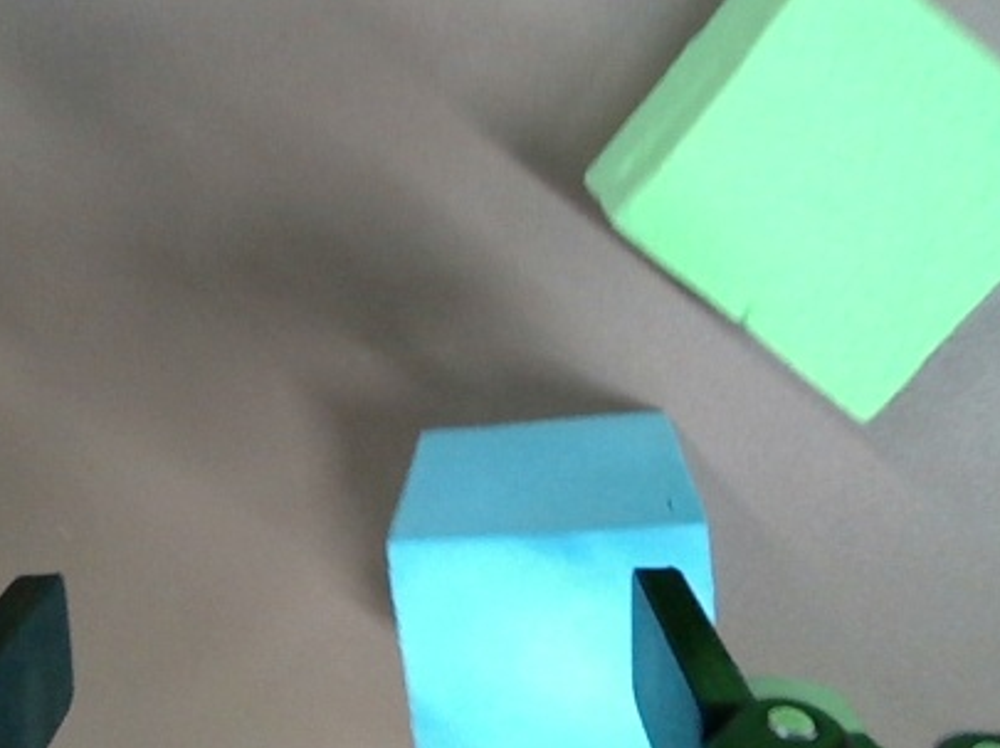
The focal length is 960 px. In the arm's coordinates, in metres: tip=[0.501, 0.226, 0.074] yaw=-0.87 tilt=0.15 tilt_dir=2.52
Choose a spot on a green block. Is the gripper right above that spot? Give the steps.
Green block: at (840, 166)
Spot straight below the gripper: (393, 485)
Gap right in the image ≈ 0.082 m
Gap up in the image ≈ 0.071 m
Image right, in the arm's axes = (cos(yaw), sin(yaw)) = (cos(-0.87), sin(-0.87)) = (0.645, -0.764)
Image up, in the arm's axes = (-sin(yaw), cos(yaw)) = (0.764, 0.645)
Move = gap right · image right + gap up · image up = 0.082 · (0.645, -0.764) + 0.071 · (0.764, 0.645) = (0.107, -0.017) m
Goal = tip + move = (0.501, 0.226) + (0.107, -0.017) = (0.608, 0.209) m
Distance to move = √(0.107² + (-0.017)²) = 0.108 m
Lined up (within 0.02 m)? 0.108 ≥ 0.02, so no
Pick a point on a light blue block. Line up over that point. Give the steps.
Light blue block: at (527, 524)
Spot straight below the gripper: (393, 485)
Gap right in the image ≈ 0.029 m
Gap up in the image ≈ 0.000 m
Image right, in the arm's axes = (cos(yaw), sin(yaw)) = (cos(-0.87), sin(-0.87)) = (0.645, -0.764)
Image up, in the arm's axes = (-sin(yaw), cos(yaw)) = (0.764, 0.645)
Move = gap right · image right + gap up · image up = 0.029 · (0.645, -0.764) + 0.000 · (0.764, 0.645) = (0.019, -0.022) m
Goal = tip + move = (0.501, 0.226) + (0.019, -0.022) = (0.520, 0.204) m
Distance to move = √(0.019² + (-0.022)²) = 0.029 m
Lined up already (within 0.02 m)? 0.029 ≥ 0.02, so no
